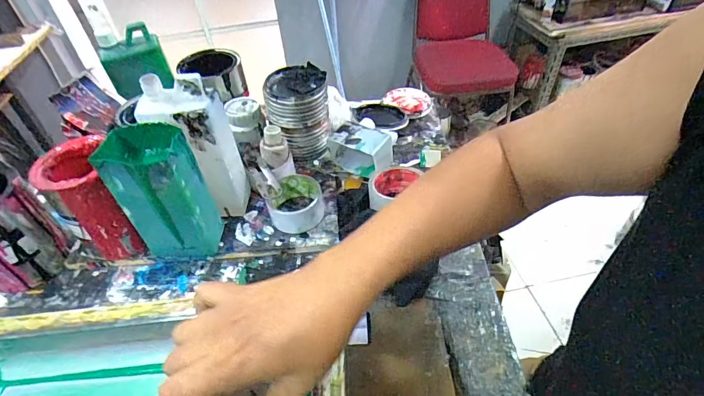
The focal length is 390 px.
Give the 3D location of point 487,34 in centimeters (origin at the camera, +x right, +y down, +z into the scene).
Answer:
(70.5, -84.7, 205.1)

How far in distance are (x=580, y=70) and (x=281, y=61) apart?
5.116 ft

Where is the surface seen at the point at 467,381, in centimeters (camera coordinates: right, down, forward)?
(12.7, 20.3, 43.6)

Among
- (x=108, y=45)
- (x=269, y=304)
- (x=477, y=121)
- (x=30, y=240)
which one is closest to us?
(x=269, y=304)

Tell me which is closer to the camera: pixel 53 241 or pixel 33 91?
pixel 53 241

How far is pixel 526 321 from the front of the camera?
143.9 cm

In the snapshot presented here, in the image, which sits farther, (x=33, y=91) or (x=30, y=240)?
(x=33, y=91)

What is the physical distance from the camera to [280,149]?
620 millimetres

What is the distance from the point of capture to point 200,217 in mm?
518

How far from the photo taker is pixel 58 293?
55.3 centimetres

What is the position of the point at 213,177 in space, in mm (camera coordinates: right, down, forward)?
(-194, -29, 551)

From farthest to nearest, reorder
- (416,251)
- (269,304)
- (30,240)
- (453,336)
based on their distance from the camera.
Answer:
(30,240), (453,336), (416,251), (269,304)

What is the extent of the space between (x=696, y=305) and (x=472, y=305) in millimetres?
232

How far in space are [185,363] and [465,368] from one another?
1.023 ft

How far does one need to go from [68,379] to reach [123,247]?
0.578ft

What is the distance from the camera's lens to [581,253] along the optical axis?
4.750 feet

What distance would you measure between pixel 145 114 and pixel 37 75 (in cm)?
160.2

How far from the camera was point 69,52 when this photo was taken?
174.6 centimetres

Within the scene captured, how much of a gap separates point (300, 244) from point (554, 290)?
1222 millimetres

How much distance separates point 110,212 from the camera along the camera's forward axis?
515 millimetres

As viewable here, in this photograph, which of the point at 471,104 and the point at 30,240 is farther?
the point at 471,104

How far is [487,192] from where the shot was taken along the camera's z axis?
0.365 m

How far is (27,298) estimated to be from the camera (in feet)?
1.794
